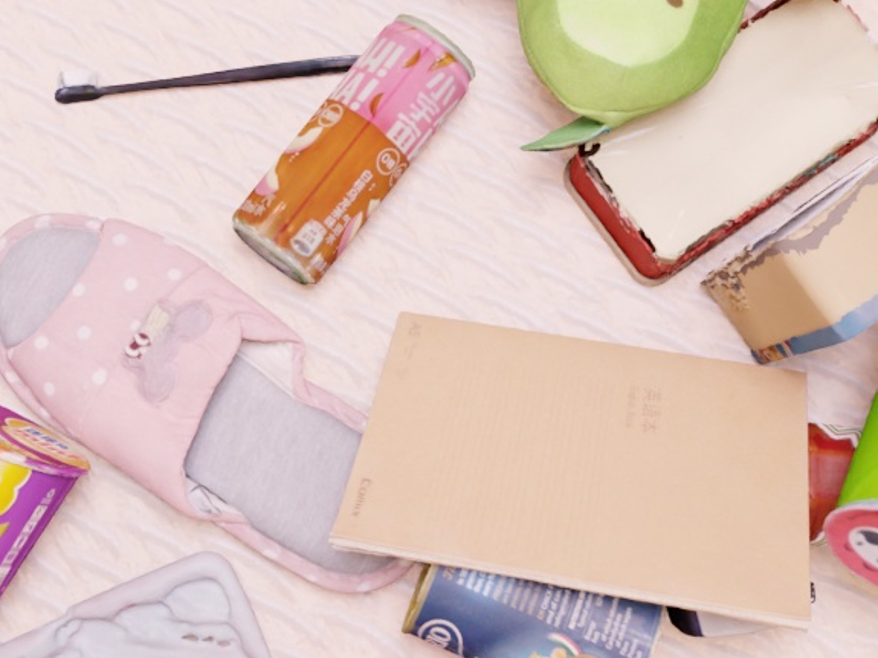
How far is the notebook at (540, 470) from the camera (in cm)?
67.2
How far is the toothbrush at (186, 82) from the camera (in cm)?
78.1
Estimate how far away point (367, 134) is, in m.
0.72
